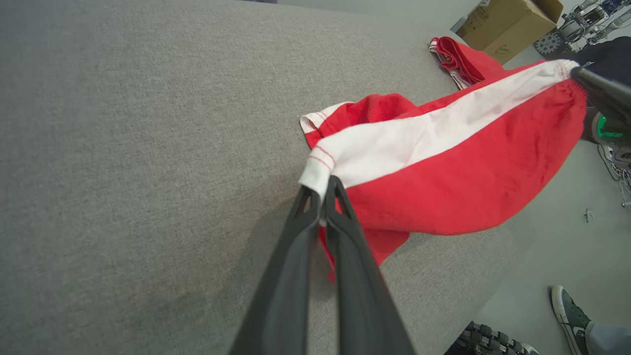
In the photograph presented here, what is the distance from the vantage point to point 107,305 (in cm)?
12.6

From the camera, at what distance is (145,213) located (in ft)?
0.49

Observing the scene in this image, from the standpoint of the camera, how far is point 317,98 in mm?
245

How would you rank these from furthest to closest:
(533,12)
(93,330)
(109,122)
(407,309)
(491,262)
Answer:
(533,12)
(491,262)
(407,309)
(109,122)
(93,330)

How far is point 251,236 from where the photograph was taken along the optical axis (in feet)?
0.56

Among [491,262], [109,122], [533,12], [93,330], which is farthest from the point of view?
[533,12]

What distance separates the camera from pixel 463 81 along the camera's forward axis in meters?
0.38

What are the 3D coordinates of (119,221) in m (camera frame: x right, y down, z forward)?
(-0.120, 0.031, 0.142)

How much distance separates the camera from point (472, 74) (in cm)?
36.1

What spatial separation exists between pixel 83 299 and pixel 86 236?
0.03 metres

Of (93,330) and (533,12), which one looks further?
(533,12)

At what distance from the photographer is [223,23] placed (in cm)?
23.9

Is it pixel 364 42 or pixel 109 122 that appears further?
pixel 364 42

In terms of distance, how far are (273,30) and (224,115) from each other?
0.13 m

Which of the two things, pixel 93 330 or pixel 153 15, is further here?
pixel 153 15

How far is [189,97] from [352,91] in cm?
16.8

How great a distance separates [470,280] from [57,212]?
0.36 m

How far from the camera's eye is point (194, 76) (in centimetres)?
20.0

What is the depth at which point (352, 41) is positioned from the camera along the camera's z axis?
1.033ft

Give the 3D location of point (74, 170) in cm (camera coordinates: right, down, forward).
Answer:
(-14.9, 0.0, 14.2)

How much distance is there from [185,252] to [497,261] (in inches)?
13.53

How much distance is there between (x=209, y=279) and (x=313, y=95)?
0.608ft

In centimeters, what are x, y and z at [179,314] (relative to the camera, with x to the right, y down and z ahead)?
(-8.1, 8.6, 13.9)
